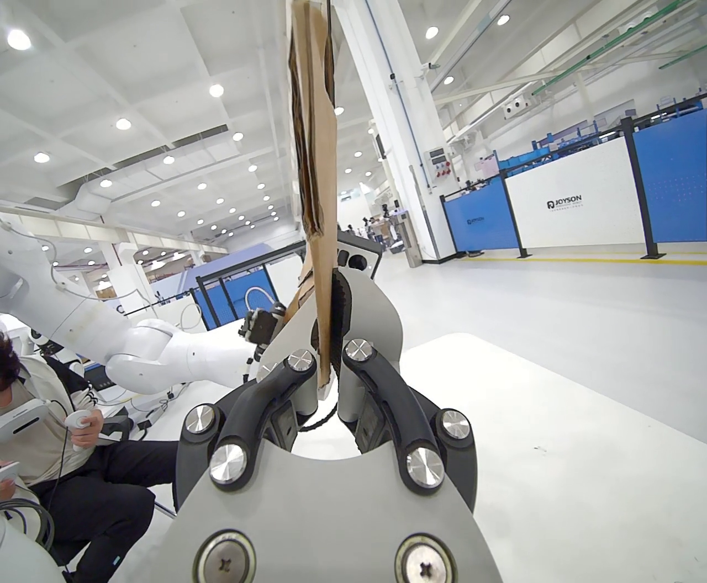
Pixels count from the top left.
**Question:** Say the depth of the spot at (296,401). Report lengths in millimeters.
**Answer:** 83 millimeters from the camera.

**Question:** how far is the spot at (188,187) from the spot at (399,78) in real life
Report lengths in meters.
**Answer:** I'd say 4.543 meters.

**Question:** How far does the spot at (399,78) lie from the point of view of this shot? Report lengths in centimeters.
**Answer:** That's 310.6 centimeters.

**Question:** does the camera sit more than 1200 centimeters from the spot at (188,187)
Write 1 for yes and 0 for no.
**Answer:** 0

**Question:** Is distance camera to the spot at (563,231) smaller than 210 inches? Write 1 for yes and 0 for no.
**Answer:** 1

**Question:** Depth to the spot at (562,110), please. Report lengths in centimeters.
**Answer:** 370.3 centimeters, roughly.

